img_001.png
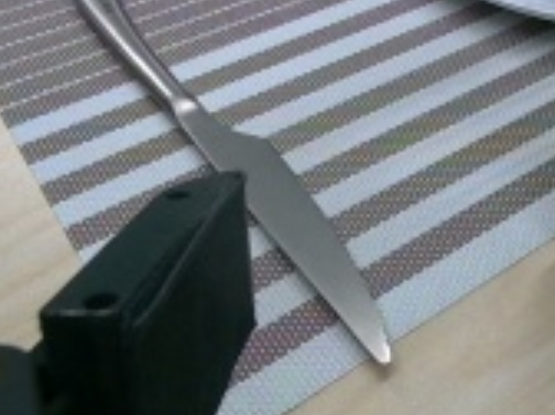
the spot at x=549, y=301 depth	20.3 cm
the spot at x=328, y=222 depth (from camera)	22.5 cm
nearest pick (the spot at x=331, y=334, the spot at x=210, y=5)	The spot at x=331, y=334
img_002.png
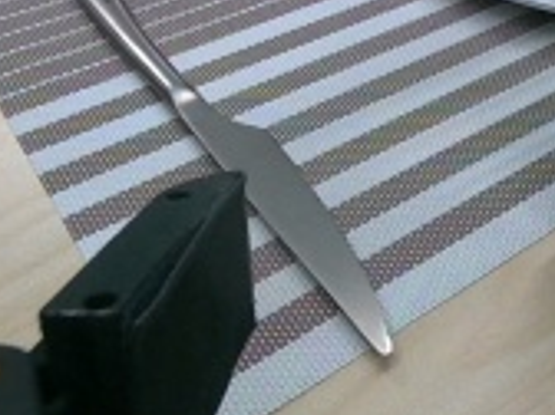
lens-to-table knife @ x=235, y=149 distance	24.6 cm
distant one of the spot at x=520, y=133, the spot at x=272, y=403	The spot at x=520, y=133
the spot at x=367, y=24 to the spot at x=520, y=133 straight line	8.6 cm
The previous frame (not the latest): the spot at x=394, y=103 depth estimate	26.8 cm
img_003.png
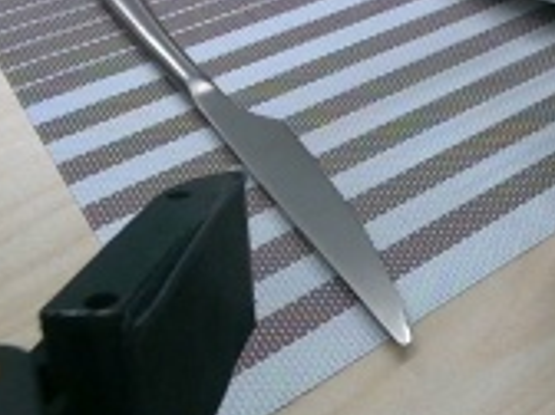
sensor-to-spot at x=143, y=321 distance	7.1 cm
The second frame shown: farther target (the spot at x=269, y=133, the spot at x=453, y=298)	The spot at x=269, y=133
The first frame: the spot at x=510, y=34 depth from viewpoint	28.9 cm
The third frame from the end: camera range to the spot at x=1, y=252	24.0 cm
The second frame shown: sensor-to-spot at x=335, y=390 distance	19.2 cm
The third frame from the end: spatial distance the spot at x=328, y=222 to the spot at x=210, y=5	14.1 cm
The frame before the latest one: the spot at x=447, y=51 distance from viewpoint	28.0 cm
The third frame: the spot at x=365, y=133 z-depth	25.1 cm
